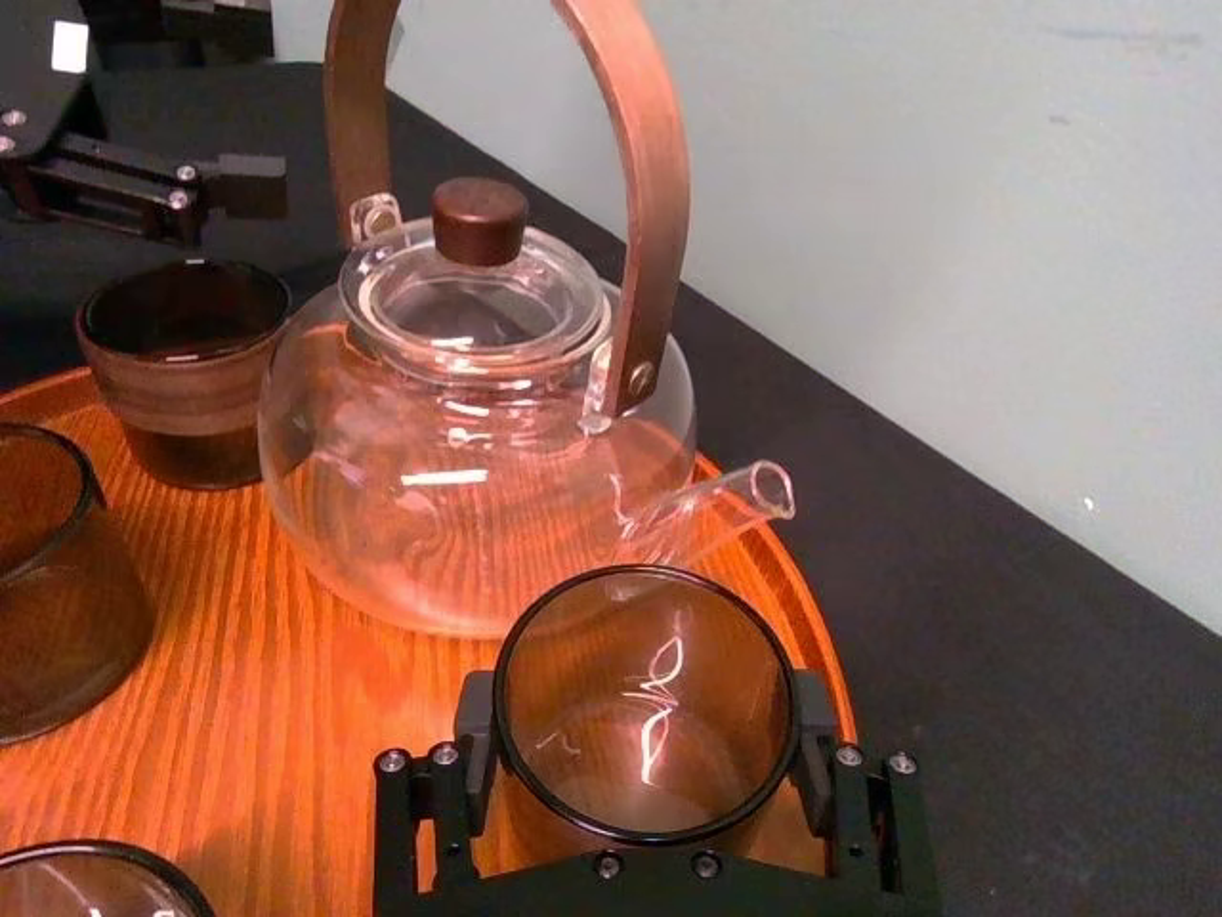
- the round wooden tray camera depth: 21.2 cm
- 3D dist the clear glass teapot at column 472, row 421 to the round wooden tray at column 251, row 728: 10.8 cm
